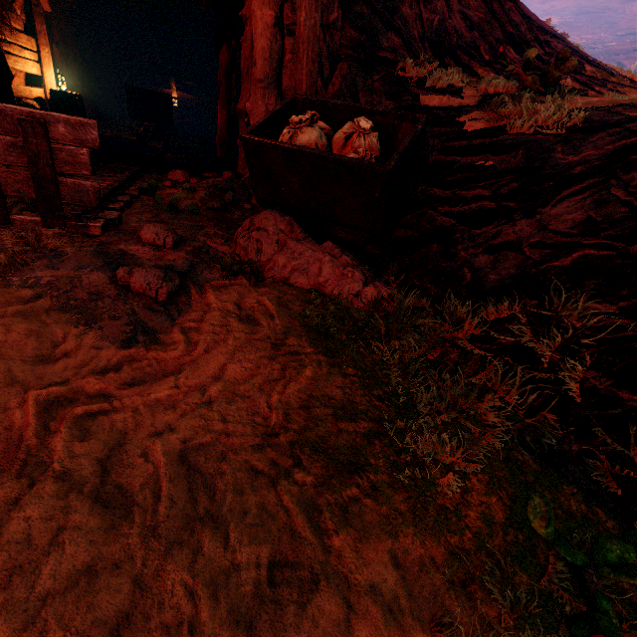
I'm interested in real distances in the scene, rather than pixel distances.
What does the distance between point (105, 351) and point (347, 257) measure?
2.08 m

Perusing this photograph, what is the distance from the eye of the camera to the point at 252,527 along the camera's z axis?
1.38 meters

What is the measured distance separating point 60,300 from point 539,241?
11.9ft

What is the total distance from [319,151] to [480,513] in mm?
2755

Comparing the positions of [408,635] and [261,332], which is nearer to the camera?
[408,635]

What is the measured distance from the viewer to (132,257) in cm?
282

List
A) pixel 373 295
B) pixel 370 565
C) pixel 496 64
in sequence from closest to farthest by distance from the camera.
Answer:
1. pixel 370 565
2. pixel 373 295
3. pixel 496 64

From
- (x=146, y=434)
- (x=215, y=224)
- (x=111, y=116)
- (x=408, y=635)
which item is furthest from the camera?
(x=111, y=116)

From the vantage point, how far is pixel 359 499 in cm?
157

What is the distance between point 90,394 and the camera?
1.79 meters

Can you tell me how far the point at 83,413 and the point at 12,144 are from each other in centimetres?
215

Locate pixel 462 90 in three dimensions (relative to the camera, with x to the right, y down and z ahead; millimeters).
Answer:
(2156, -3423, 4773)

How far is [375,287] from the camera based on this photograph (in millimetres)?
2963

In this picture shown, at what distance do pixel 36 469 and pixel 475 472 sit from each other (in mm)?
2145

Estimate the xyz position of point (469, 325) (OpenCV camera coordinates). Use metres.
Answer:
(1.16, 0.06, 2.44)

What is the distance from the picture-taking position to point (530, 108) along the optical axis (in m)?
3.75

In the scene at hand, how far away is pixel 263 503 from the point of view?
1.48m

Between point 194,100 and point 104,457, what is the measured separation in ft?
78.3

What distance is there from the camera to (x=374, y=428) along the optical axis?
1.86m

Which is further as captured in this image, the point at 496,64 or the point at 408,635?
the point at 496,64

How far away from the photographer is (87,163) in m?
2.53

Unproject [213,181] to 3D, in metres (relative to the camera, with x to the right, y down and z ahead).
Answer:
(-1.60, -2.09, 4.86)

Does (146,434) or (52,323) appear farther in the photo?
(52,323)
